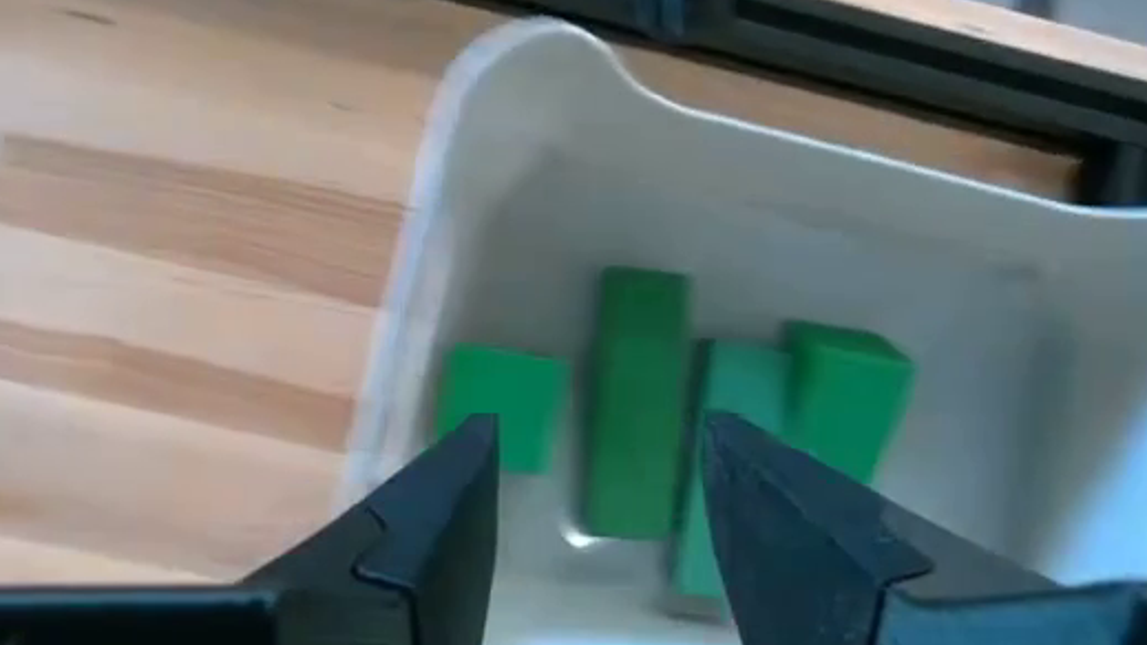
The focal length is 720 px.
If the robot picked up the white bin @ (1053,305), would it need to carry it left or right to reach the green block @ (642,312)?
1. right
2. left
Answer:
2
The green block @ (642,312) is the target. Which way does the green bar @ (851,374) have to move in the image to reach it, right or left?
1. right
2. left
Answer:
2
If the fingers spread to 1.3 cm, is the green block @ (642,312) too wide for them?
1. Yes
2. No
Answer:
1
